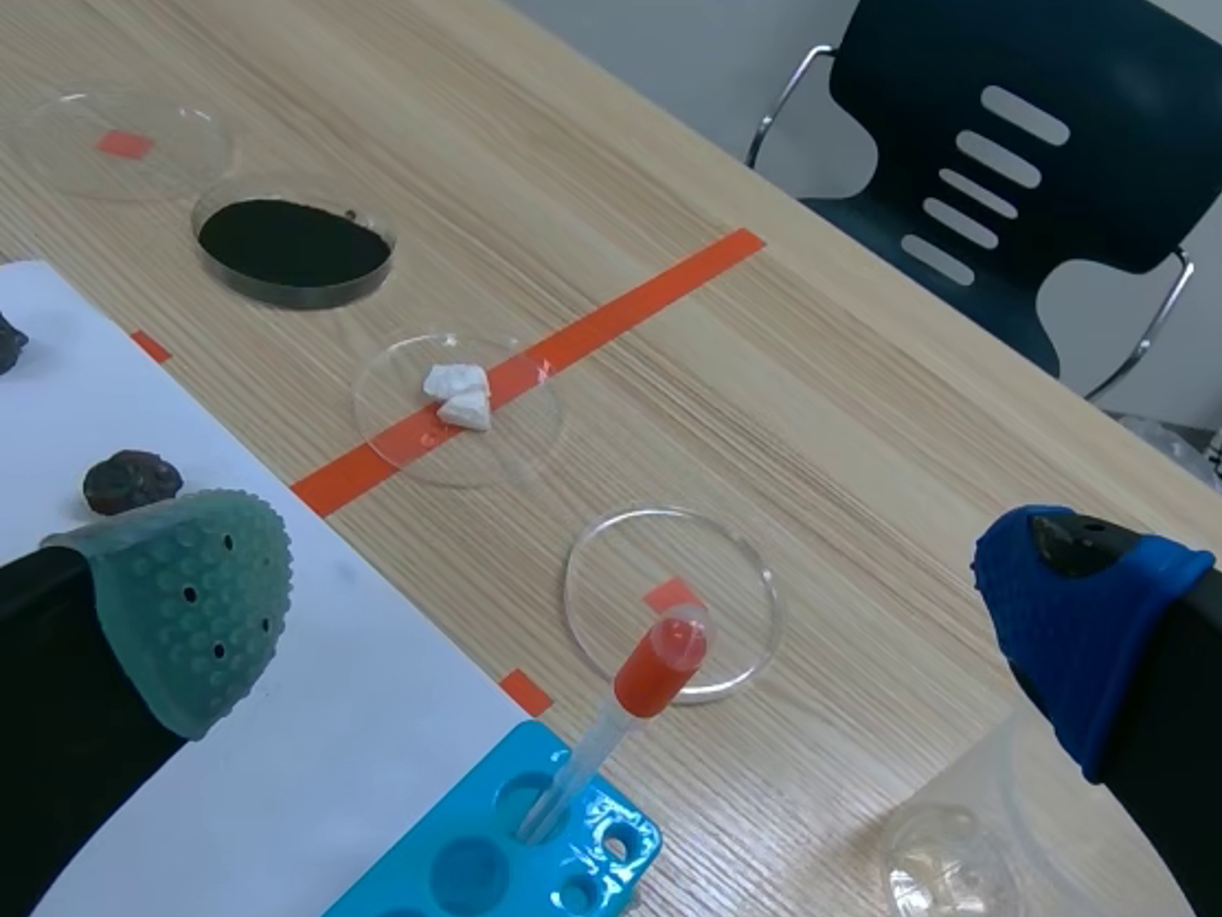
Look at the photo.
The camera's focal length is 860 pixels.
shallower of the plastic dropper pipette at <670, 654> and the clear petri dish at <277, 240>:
The plastic dropper pipette.
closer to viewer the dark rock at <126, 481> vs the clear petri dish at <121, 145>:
The dark rock.
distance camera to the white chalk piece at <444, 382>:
0.372 meters.
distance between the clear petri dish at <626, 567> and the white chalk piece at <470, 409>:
0.096 meters.
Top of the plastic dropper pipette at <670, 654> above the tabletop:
0.156 meters.
